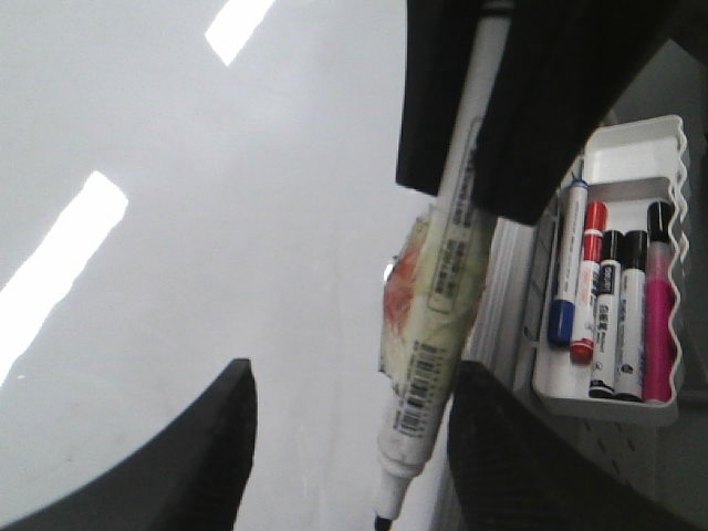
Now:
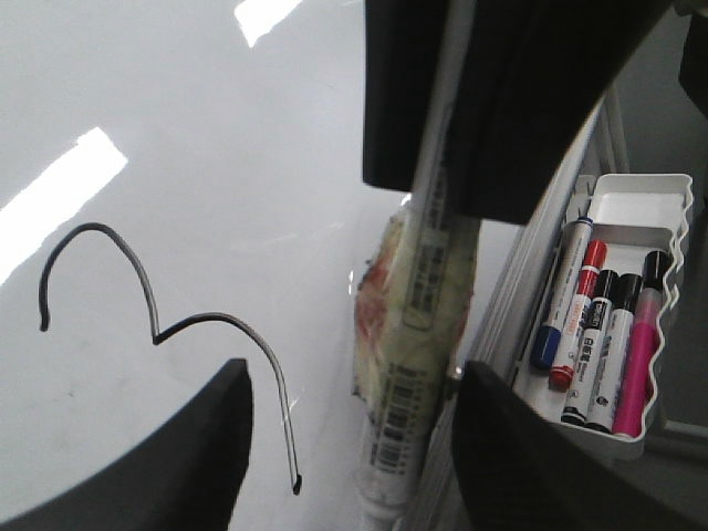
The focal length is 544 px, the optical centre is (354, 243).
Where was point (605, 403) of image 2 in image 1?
[631, 370]
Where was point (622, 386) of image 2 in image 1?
[645, 350]
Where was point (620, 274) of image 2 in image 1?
[624, 233]
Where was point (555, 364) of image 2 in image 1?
[574, 338]
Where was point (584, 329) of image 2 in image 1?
[597, 296]
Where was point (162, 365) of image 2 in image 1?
[159, 414]
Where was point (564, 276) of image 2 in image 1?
[567, 244]
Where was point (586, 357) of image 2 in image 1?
[604, 326]
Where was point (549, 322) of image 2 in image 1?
[560, 295]
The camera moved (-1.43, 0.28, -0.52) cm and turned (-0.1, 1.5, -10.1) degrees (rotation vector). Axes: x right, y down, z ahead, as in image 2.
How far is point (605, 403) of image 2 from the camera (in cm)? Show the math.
Match in image 1: (631, 370)
Lens distortion: small
Without the rotation = (631, 370) rotated by (0.1, -1.5, 10.1) degrees = (587, 412)
Shift in x = 587 - 605 = -18 px
Pixels from centre = 587 - 354 = 233 px
Depth = (focal length * move right - pixels from centre * move ahead) / shift = (544 * (-1.43) - 233 * (-0.52)) / (-18) = (-777.92 - (-121.16)) / (-18) = -656.76 / (-18) = 36.5 cm
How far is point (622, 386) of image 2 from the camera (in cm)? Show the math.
Match in image 1: (645, 350)
Lens distortion: small
Without the rotation = (645, 350) rotated by (0.1, -1.5, 10.1) degrees = (604, 395)
Shift in x = 604 - 622 = -18 px
Pixels from centre = 604 - 354 = 250 px
Depth = (focal length * move right - pixels from centre * move ahead) / shift = (544 * (-1.43) - 250 * (-0.52)) / (-18) = (-777.92 - (-130)) / (-18) = -647.92 / (-18) = 36.0 cm
